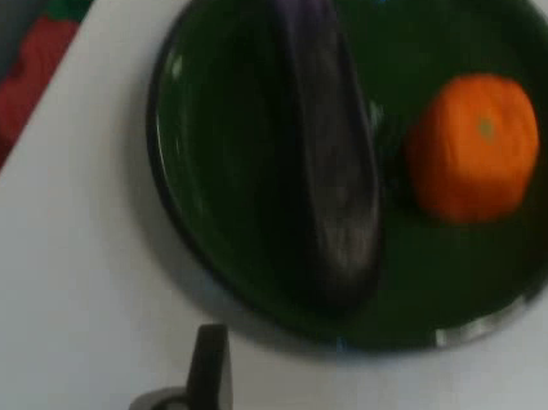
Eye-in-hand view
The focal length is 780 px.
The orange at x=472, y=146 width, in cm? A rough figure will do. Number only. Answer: 6
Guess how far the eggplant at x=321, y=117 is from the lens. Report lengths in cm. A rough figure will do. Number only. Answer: 37
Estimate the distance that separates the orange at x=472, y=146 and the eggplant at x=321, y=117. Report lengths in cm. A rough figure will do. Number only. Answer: 7
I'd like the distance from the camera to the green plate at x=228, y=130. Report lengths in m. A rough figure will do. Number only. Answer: 0.40
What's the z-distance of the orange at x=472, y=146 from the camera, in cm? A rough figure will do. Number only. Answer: 37
